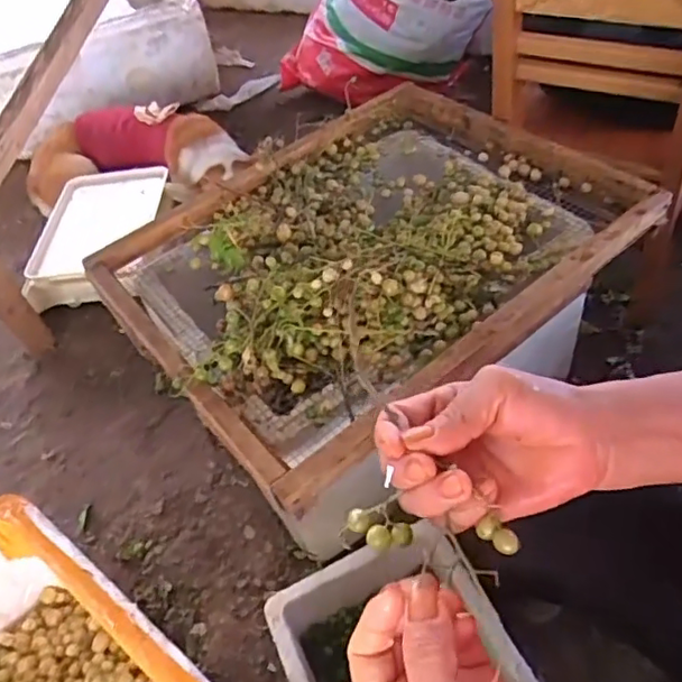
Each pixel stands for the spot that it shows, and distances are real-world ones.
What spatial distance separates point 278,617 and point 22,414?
639 millimetres

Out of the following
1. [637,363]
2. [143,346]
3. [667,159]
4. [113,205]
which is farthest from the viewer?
[113,205]

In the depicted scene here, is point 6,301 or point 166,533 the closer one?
point 166,533

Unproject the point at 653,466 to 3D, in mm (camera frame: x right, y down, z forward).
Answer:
(158, 63, 333)

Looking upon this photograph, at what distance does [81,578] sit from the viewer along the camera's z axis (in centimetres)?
59.6

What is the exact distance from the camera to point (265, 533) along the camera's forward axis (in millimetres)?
925

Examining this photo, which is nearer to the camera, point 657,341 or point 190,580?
point 190,580

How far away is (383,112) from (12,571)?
0.769m

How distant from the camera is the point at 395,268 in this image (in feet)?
2.379

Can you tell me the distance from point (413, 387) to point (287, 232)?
275mm

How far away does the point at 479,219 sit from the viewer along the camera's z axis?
0.804m

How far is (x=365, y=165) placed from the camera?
93.6 centimetres

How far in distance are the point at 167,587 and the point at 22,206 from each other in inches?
40.91

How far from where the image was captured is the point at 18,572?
708 millimetres

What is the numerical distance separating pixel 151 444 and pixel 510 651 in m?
0.625

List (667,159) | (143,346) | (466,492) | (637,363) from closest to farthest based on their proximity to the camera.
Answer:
(466,492) < (143,346) < (667,159) < (637,363)

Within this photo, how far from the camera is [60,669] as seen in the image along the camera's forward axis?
0.673 m

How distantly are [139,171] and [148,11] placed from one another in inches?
17.19

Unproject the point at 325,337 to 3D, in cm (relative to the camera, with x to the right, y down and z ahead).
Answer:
(-1.6, -0.4, 69.8)

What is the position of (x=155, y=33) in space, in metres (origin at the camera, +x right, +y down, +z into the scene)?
(-0.441, -0.732, 1.542)

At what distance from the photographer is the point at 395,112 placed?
3.200 ft

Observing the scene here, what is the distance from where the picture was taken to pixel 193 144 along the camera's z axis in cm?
135.2

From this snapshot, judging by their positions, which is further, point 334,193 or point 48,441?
point 48,441
